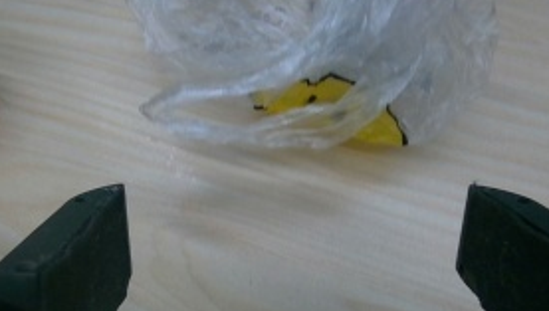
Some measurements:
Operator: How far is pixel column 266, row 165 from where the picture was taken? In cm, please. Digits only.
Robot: 19.5
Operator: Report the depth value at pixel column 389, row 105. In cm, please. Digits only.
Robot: 17.5
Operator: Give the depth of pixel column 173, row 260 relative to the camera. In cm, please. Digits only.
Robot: 17.1
